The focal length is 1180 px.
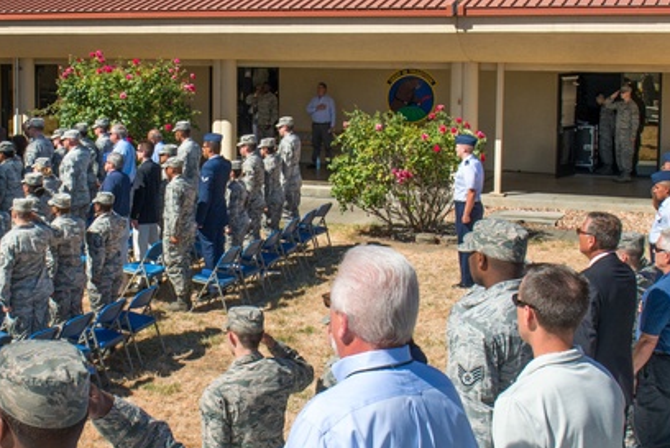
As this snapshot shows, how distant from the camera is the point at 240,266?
525 inches

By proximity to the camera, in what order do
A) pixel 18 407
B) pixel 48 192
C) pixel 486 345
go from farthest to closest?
pixel 48 192 → pixel 486 345 → pixel 18 407

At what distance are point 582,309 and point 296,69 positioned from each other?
2113 centimetres

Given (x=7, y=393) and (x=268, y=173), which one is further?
(x=268, y=173)

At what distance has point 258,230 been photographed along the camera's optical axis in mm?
14742

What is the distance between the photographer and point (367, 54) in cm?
2081

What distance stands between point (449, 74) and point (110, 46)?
6.45 metres

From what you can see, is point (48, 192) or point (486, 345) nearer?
point (486, 345)

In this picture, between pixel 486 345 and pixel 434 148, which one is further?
pixel 434 148

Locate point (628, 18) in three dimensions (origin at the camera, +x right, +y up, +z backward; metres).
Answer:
(4.39, 3.10, -18.66)

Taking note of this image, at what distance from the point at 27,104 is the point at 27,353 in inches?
842

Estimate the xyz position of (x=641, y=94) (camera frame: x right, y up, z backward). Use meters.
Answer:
(6.16, 2.63, -25.05)

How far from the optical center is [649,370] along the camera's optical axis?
7310 mm

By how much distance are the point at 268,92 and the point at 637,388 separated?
58.5ft

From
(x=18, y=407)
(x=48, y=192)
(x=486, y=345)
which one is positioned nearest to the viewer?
(x=18, y=407)

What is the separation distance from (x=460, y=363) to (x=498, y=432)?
1.06 metres

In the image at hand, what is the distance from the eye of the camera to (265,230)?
1600cm

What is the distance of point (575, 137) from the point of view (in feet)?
76.8

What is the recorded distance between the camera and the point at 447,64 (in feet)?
72.5

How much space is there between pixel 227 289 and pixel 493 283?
8.77 m

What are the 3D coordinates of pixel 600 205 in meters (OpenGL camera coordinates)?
(4.20, 0.28, -19.59)

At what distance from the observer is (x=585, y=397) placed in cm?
380

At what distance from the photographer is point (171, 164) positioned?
44.7 feet
